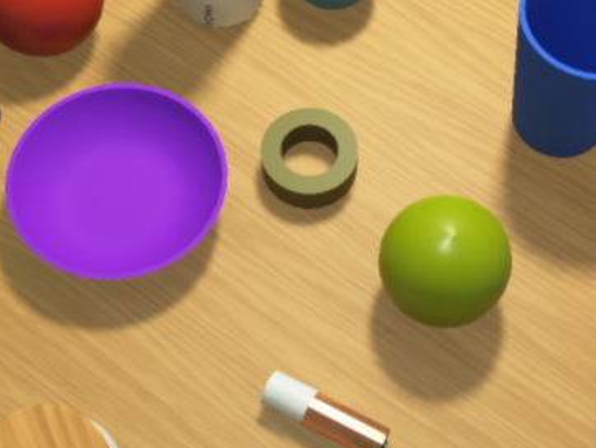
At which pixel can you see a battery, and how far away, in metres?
(325, 415), 0.578 metres

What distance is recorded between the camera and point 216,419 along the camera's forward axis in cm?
59.7

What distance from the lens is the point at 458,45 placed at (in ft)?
2.269

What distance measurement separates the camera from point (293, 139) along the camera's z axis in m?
0.657

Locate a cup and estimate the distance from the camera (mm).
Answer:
(585, 33), 643 mm

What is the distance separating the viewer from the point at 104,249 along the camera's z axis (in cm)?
63.3

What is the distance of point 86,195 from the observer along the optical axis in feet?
2.125

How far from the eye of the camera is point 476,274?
1.847 feet

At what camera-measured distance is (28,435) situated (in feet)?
1.588

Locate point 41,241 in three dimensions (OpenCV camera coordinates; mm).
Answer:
(-134, 9, 619)

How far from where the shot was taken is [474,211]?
575 mm

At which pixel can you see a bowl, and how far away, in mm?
(116, 182), 651 mm
